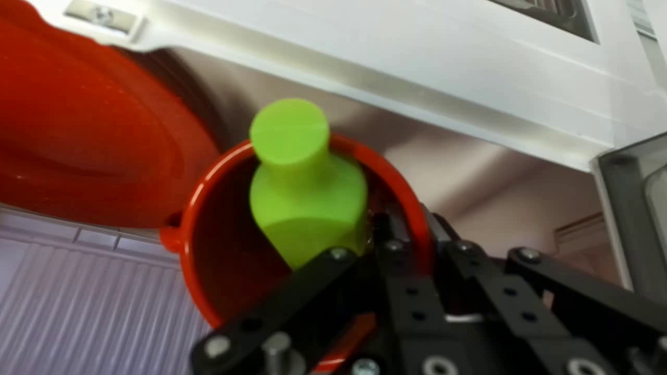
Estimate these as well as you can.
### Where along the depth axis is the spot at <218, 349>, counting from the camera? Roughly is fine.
8 centimeters

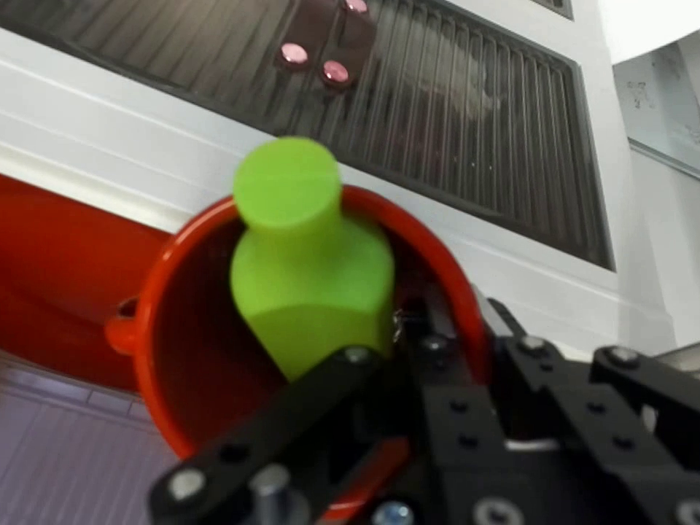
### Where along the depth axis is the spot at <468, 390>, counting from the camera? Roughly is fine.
10 centimeters

